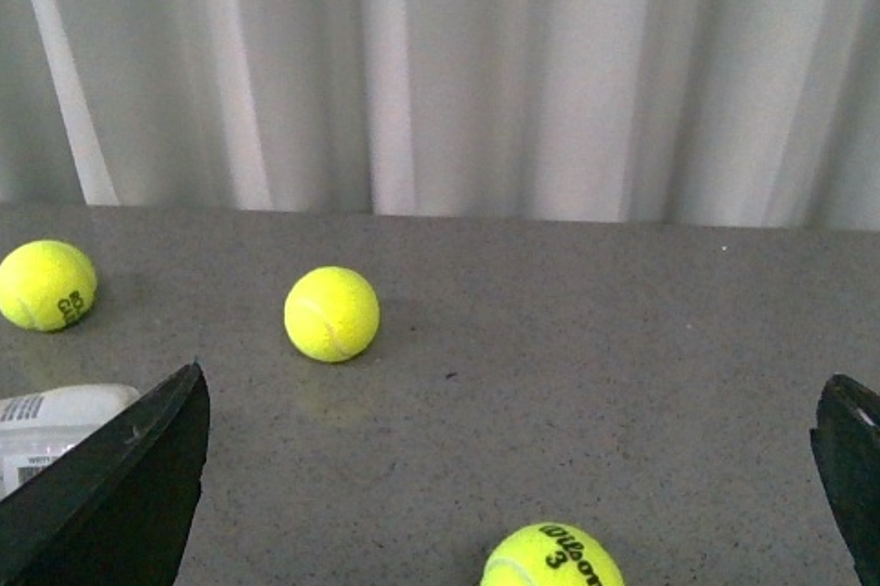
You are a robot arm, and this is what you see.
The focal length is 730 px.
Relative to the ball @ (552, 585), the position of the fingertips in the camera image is higher.
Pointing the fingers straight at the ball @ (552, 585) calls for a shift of 39 mm to the right and 217 mm down.
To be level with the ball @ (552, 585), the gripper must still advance 115 mm.
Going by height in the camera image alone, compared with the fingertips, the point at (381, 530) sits lower.
